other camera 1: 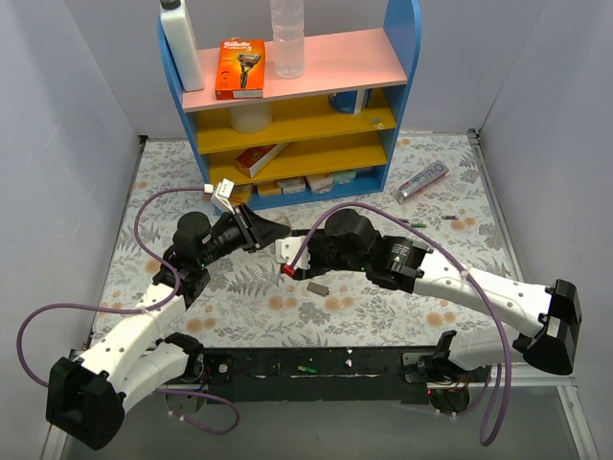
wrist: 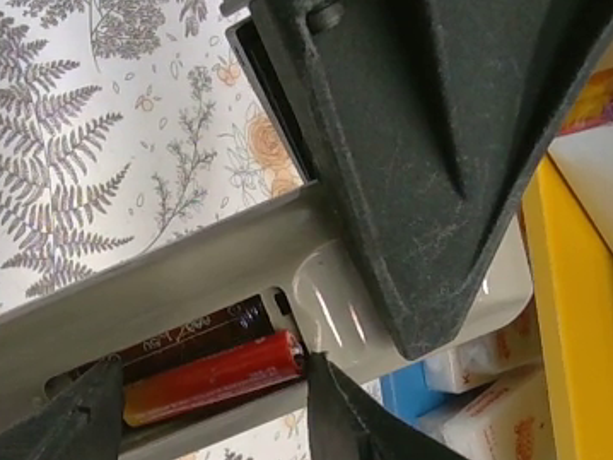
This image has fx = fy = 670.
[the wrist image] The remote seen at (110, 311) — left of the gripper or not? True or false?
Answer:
True.
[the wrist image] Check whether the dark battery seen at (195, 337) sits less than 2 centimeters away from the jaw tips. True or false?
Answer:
True.
